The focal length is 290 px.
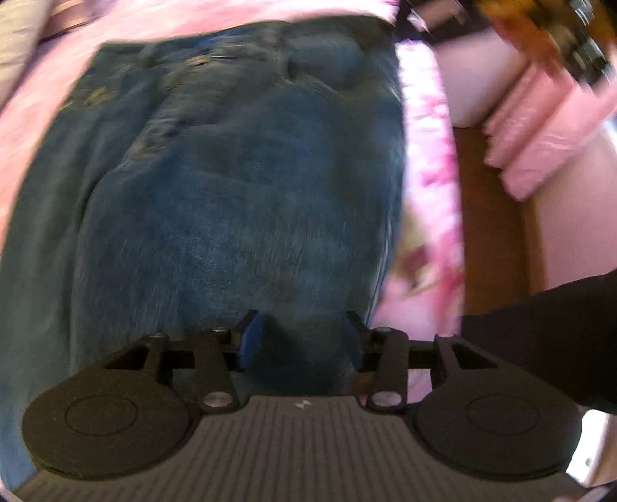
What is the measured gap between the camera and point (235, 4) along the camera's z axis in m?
0.350

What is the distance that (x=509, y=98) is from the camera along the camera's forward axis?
2.840 feet

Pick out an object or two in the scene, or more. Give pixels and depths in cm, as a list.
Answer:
- jeans (231,201): 17.6 cm

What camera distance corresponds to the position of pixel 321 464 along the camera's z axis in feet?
0.132

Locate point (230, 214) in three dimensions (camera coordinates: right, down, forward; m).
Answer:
(-0.045, -0.021, 0.172)

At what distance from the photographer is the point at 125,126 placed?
0.706 ft

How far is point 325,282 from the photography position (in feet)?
0.506

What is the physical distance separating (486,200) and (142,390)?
1281 millimetres

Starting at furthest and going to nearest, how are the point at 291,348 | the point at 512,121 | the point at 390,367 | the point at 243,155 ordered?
the point at 512,121
the point at 243,155
the point at 291,348
the point at 390,367

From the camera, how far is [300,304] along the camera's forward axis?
149 millimetres

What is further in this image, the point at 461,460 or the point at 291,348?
the point at 291,348

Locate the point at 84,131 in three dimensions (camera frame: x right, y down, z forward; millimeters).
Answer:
(-220, -118, 210)

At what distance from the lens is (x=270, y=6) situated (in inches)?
13.40

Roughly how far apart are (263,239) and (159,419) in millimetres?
122

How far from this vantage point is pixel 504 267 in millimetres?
929

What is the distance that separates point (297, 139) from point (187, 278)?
0.388 ft

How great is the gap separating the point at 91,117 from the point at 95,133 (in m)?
0.030

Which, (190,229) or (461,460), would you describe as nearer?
(461,460)
